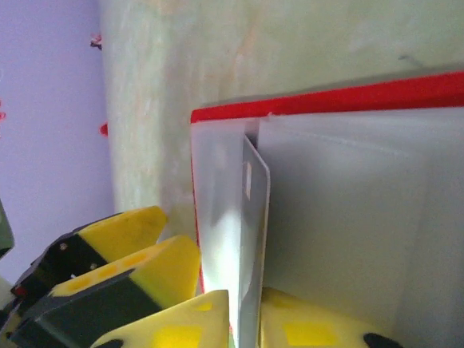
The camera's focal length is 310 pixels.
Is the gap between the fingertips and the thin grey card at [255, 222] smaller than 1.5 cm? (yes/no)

no

